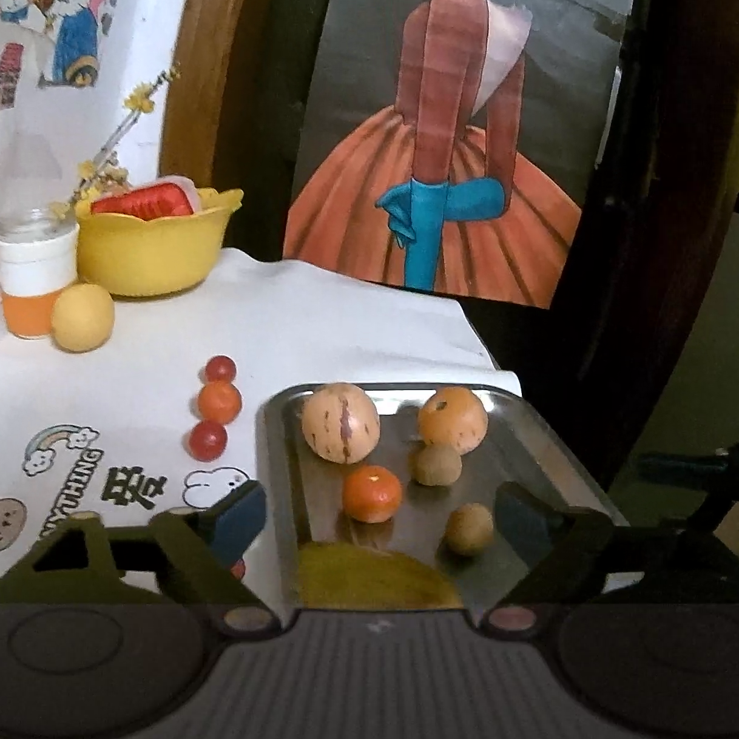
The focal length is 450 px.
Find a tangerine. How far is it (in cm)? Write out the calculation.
Location: (372, 492)
Endpoints: (342, 490), (402, 498)
Apparent span = sqrt((402 - 342)^2 + (498 - 490)^2) = 61 px
True span: about 3.3 cm
Distance from the camera = focal length * true span / apparent span = 450 * 3.3 / 61 = 24.3 cm
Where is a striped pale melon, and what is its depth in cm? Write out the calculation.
Location: (340, 422)
Endpoints: (340, 383), (340, 464)
Apparent span = 464 - 383 = 81 px
True span: about 4.9 cm
Distance from the camera = focal length * true span / apparent span = 450 * 4.9 / 81 = 27.2 cm
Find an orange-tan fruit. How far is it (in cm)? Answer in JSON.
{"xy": [451, 418], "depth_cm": 28.2}
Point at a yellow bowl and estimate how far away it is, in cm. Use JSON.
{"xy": [152, 249], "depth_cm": 37.3}
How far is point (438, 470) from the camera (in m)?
0.265
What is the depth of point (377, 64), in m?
0.654
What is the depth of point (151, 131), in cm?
48.4
